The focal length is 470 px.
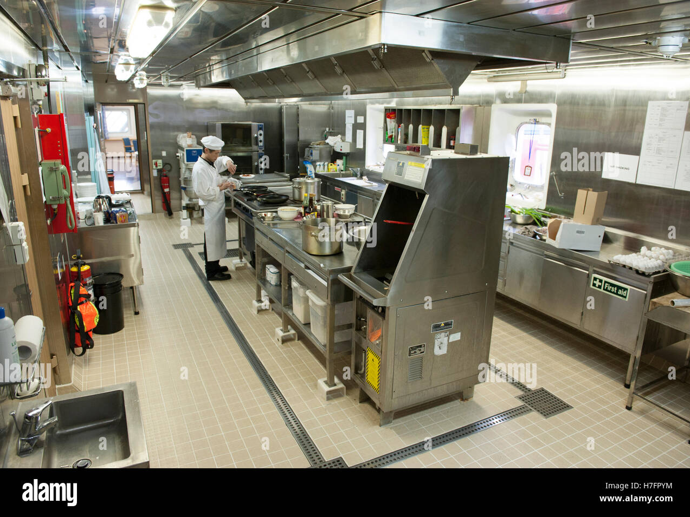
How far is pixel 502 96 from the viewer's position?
18.7 ft

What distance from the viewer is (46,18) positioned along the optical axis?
321 cm

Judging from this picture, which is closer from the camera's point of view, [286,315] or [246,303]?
[286,315]

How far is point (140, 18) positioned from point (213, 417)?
2.63 m

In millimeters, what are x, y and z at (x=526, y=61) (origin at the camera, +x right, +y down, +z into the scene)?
(1321, -1436, 3397)

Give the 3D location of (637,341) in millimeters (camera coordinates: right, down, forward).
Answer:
(2261, 646, 3610)

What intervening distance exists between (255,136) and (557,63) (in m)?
6.94

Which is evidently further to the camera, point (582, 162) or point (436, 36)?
point (582, 162)

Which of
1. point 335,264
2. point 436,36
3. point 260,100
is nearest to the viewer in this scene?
point 436,36

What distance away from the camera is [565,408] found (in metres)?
3.53

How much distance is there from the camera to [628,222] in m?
4.43

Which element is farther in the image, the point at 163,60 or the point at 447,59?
the point at 163,60

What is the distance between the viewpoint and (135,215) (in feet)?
17.0

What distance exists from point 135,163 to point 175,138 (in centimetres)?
641

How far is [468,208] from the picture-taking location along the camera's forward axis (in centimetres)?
307

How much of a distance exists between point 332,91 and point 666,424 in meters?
4.02

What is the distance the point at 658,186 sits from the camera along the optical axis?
4126 mm

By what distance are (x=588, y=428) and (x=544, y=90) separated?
3589 mm

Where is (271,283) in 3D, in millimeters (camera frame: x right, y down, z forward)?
(-763, 263, 4840)

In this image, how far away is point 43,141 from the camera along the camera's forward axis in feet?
12.4

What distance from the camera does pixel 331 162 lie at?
30.5 ft

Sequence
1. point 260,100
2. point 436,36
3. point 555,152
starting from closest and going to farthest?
point 436,36
point 555,152
point 260,100

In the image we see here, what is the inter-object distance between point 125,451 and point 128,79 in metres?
8.76
